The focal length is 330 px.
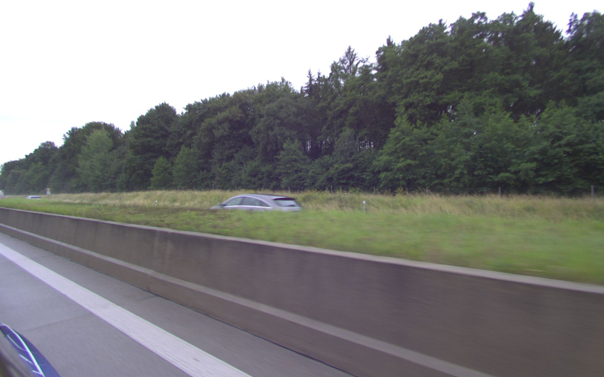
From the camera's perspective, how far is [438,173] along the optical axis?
114ft

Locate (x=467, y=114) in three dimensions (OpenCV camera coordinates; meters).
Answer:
(18.66, -8.07, 38.15)

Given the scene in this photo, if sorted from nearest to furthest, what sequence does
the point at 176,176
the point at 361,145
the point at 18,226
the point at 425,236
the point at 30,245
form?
the point at 425,236
the point at 30,245
the point at 18,226
the point at 361,145
the point at 176,176

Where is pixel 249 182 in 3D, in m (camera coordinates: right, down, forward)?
(-8.85, -1.01, 55.95)

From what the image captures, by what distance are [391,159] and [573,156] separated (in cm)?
1497

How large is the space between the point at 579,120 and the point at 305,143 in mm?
42724

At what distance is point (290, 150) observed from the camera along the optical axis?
164ft

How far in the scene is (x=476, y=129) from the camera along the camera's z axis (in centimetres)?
3309

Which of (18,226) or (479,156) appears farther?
(479,156)

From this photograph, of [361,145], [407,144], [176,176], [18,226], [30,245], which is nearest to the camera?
[30,245]

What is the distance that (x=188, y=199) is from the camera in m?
47.7

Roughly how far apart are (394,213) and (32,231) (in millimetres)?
10300

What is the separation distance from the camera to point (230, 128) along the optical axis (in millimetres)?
66367

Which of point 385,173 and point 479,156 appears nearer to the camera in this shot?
point 479,156

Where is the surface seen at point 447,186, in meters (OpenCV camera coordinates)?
(16.40, -0.27, 38.25)

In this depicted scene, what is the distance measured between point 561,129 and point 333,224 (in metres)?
31.8

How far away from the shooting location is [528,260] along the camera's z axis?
2.43m

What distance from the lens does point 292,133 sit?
52.7 meters

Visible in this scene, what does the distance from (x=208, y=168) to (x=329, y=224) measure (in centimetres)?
7025

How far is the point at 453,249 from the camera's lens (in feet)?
9.05

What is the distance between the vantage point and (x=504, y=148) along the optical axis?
29.7m

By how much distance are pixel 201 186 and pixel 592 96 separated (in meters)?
60.2

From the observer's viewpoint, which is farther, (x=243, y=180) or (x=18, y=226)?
(x=243, y=180)
